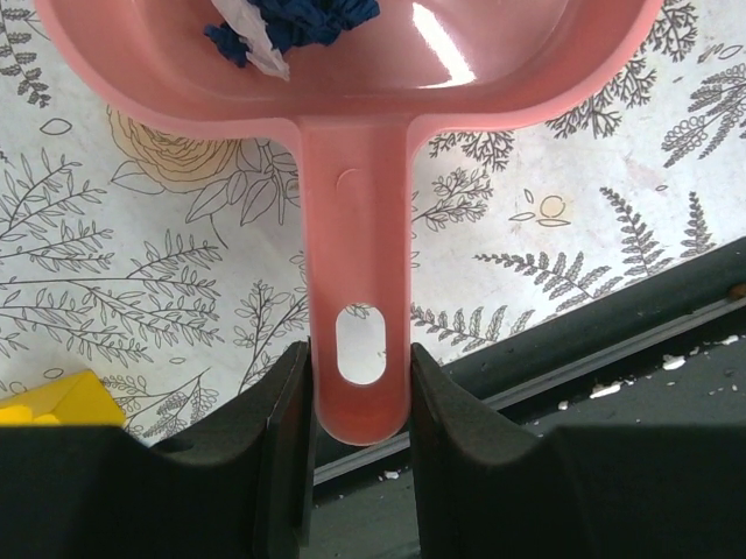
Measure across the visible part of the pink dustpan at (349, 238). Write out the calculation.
Actual size ≈ 10.8 cm
Edge pixels: (349, 32), (349, 443)
Size in the image = 443 - 32 = 411 px
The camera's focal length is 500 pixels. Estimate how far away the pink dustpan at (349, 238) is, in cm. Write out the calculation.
Depth = focal length × actual size / size in the image = 500 × 10.8 / 411 = 13.1 cm
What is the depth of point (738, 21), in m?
0.135
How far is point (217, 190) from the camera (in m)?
0.154
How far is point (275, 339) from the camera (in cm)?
17.6
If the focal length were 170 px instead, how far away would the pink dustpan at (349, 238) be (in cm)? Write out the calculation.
Depth = focal length × actual size / size in the image = 170 × 10.8 / 411 = 4.5 cm
